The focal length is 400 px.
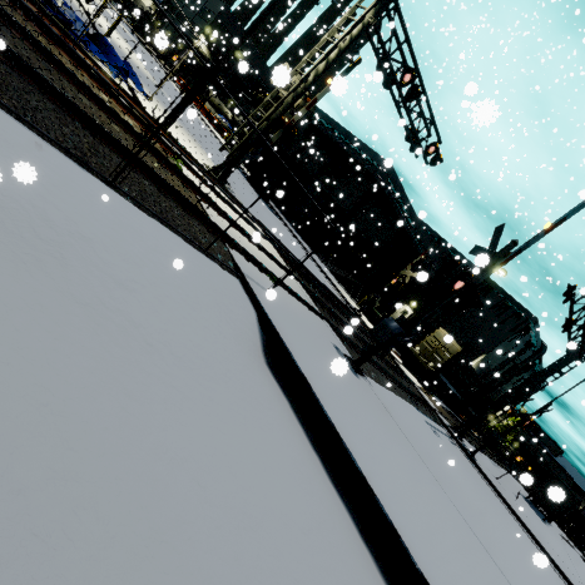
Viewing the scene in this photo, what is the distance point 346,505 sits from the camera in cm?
542

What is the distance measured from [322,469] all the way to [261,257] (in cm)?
711

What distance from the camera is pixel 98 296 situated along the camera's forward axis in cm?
397

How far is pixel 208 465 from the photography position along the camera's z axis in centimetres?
355

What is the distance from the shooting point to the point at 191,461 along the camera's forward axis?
11.1ft

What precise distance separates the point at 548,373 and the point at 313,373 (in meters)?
22.3

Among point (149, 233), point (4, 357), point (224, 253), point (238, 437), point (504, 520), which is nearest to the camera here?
point (4, 357)

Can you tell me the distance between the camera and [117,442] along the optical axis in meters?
2.83

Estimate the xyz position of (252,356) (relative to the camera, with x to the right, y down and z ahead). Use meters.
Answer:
(-0.70, 1.10, 6.68)

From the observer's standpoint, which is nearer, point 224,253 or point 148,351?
point 148,351

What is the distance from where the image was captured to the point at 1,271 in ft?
10.4

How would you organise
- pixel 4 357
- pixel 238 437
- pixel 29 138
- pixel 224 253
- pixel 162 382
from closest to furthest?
pixel 4 357
pixel 162 382
pixel 238 437
pixel 29 138
pixel 224 253

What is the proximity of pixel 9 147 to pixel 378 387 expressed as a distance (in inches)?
509

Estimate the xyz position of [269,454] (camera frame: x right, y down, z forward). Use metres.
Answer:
(-0.28, 1.97, 4.67)

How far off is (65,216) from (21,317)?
169cm

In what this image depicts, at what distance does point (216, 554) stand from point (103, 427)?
130 cm

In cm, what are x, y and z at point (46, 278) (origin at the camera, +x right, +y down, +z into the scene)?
(-231, -12, 361)

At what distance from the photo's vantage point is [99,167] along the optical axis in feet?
19.2

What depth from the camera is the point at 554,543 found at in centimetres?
2828

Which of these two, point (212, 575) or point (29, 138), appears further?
point (29, 138)

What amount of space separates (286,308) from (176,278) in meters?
4.10

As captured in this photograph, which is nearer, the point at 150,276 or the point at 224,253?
the point at 150,276

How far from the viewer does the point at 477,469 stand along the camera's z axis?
22.4 m
